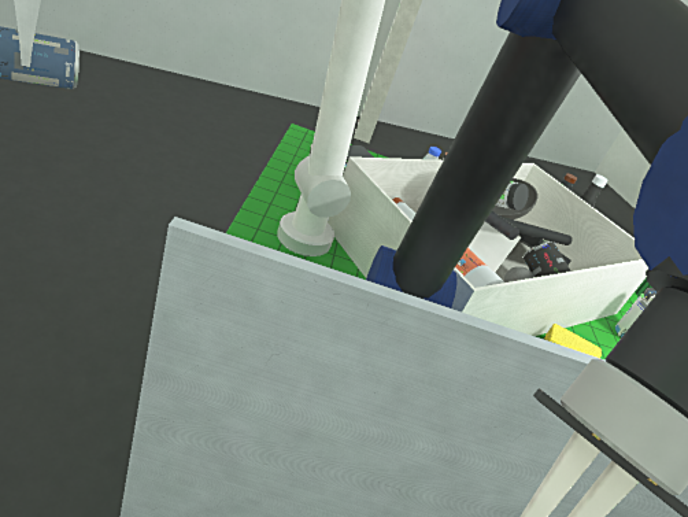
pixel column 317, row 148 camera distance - 93.7 cm
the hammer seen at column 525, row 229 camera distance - 111.1 cm
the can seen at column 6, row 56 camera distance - 67.4 cm
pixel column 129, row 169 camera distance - 259.6 cm
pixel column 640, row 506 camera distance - 82.3 cm
